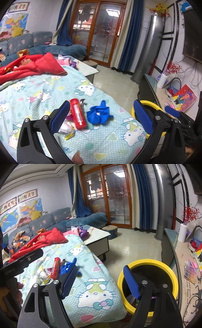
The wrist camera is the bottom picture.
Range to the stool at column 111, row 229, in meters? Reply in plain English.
In camera coordinates, the stool at column 111, row 229 has a depth of 1.552 m.

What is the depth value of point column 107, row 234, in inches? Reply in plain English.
Point column 107, row 234 lies at roughly 35.2 in from the camera.

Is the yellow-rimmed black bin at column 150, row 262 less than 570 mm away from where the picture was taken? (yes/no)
Yes

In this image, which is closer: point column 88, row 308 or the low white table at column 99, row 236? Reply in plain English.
Of point column 88, row 308 and the low white table at column 99, row 236, nearest the camera position is point column 88, row 308.

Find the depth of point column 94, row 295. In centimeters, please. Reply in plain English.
From the lens, point column 94, row 295 is about 18.0 cm away.

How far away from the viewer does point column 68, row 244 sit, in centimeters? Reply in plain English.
Point column 68, row 244 appears at a camera distance of 48.7 cm.

